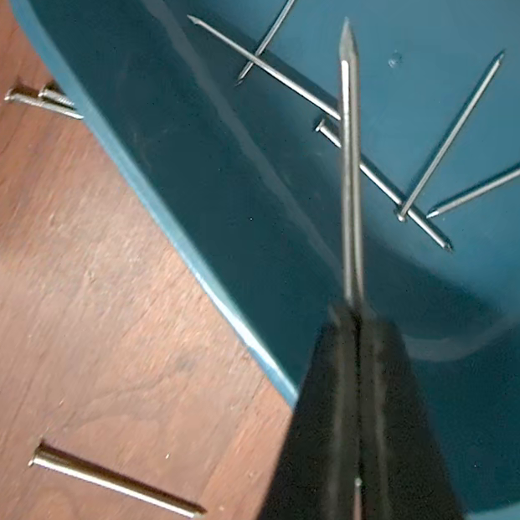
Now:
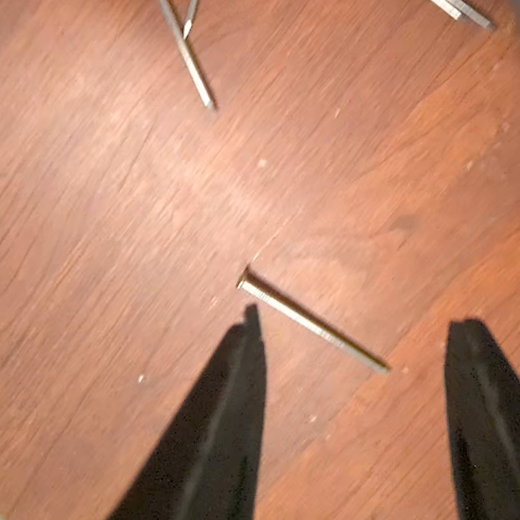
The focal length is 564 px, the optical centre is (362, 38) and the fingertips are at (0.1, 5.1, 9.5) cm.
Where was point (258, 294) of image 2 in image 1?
[55, 467]
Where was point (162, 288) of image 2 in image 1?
out of view
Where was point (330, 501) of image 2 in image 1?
out of view
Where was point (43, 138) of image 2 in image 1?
out of view
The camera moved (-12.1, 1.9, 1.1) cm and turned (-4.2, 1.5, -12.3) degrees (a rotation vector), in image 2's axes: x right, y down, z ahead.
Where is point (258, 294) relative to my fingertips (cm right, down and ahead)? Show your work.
In image 1: (55, 467)
Lens distortion: small
With the camera's turn undone = (55, 467) rotated by (4.2, -1.5, 12.3) degrees = (-27, 339)
Shift in x = -27 - 258 = -285 px
Pixels from centre = -27 - 362 = -389 px
Depth = (focal length * move right - pixels from centre * move ahead) / shift = (564 * (-12.1) - (-389) * 1.1) / (-285) = (-6824.4 - (-427.9)) / (-285) = -6396.5 / (-285) = 22.4 cm
Right of the camera ≈ -4.2 cm
Down from the camera ≈ 9.5 cm
From the fingertips = (right, down, depth) - fingertips = (-4.2, 9.5, 22.4) - (0.1, 5.1, 9.5) = (-4.3, 4.4, 12.9) cm
Between the fingers? no
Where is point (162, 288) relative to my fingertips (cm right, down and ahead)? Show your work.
In image 1: out of view, so can't triangulate
Depth by eye ≈ 22.9 cm
Right of the camera ≈ -8.1 cm
Down from the camera ≈ 9.5 cm
From the fingertips = (right, down, depth) - fingertips = (-8.1, 9.5, 22.9) - (0.1, 5.1, 9.5) = (-8.2, 4.4, 13.4) cm
Between the fingers? no
